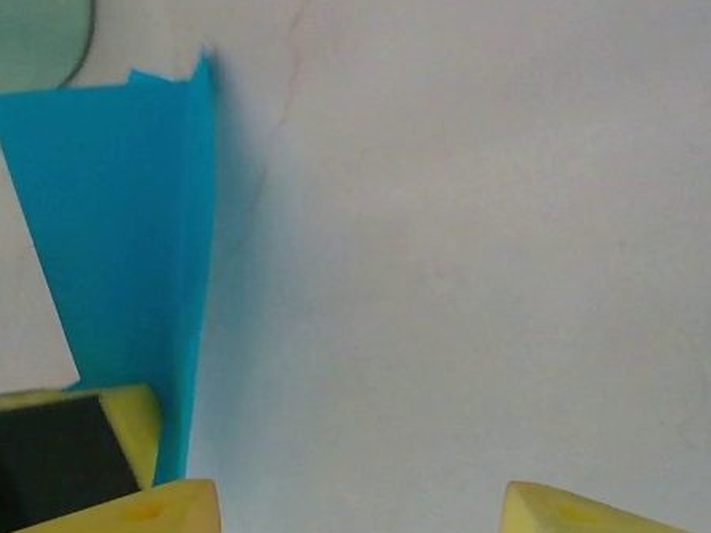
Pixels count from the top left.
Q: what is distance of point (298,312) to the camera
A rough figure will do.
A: around 22 centimetres
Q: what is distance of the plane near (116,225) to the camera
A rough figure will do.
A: around 23 centimetres
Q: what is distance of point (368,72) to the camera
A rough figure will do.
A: around 20 centimetres
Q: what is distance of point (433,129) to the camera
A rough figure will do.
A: around 19 centimetres
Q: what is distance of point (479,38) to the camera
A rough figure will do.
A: around 18 centimetres
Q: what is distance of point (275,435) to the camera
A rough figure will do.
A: around 23 centimetres
